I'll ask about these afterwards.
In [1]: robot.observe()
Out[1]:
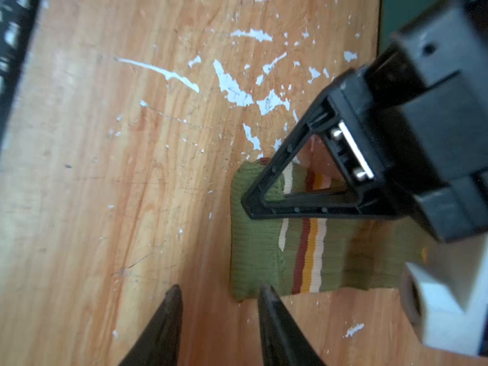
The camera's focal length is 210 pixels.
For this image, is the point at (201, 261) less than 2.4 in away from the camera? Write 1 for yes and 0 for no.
0
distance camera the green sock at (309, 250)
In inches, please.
About 7.1 in
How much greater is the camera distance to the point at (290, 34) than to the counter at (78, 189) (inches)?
About 2.8 in
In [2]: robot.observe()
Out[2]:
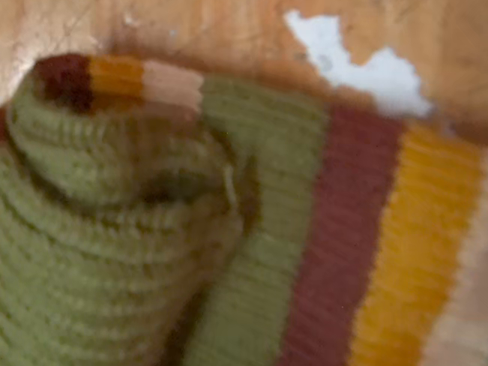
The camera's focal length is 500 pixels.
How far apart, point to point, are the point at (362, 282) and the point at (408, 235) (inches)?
About 0.3 in
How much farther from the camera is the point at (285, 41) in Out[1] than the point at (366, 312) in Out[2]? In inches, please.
3.5 in
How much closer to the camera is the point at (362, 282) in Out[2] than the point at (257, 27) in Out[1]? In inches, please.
3.0 in
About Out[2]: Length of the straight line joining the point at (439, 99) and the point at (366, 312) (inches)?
About 1.2 in
